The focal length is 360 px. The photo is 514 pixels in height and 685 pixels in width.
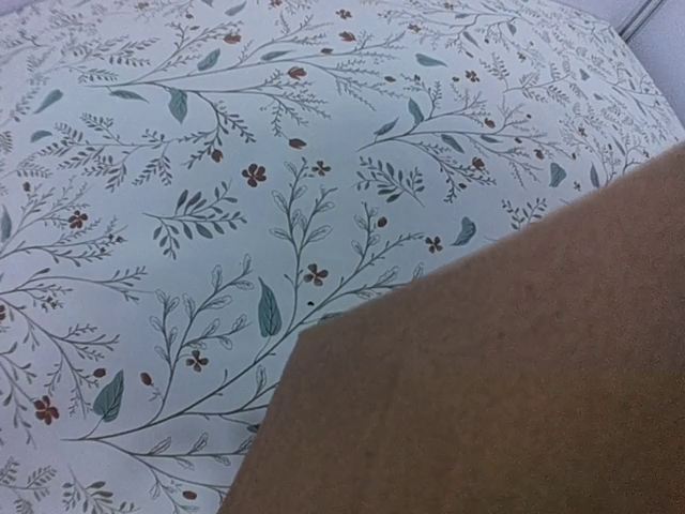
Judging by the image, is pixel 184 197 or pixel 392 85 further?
pixel 392 85

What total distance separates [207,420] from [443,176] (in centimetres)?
23.1

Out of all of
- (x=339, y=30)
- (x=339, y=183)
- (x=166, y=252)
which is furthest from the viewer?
(x=339, y=30)

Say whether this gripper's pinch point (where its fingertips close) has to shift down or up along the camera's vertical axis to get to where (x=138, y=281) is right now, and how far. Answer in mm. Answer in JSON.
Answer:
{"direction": "up", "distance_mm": 35}

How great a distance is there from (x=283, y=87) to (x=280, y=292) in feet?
0.539

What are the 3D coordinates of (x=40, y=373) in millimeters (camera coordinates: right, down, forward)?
(-187, 76, 167)

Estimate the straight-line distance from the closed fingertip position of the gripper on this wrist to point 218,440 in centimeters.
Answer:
12.1

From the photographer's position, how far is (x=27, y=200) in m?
0.200

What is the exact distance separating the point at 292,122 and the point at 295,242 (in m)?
0.095

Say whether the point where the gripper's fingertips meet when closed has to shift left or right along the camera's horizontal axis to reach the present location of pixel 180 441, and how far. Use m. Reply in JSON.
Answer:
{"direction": "left", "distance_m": 0.090}

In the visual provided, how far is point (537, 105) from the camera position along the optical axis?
323 mm

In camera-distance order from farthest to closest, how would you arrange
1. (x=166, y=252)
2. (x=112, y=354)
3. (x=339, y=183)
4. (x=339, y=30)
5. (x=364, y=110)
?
(x=339, y=30), (x=364, y=110), (x=339, y=183), (x=166, y=252), (x=112, y=354)

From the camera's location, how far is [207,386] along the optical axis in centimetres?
18.7

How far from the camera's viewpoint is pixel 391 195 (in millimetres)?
250

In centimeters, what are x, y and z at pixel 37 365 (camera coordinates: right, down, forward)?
(-18.9, 7.2, 16.8)

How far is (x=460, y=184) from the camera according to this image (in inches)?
10.42

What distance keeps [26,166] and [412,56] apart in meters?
0.352

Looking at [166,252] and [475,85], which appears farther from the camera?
[475,85]

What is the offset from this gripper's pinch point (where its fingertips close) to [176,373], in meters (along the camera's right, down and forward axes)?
(-0.093, 0.017, 0.094)

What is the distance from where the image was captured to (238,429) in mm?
182

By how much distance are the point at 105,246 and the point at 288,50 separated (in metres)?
0.218

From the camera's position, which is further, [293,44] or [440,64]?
[440,64]

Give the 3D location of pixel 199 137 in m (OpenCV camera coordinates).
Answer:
(-0.100, -0.081, 0.240)

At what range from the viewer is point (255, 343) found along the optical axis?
20.1 centimetres

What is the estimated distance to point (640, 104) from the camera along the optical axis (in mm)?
396

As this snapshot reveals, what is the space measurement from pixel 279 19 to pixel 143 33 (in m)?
0.132

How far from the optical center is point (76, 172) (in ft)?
0.702
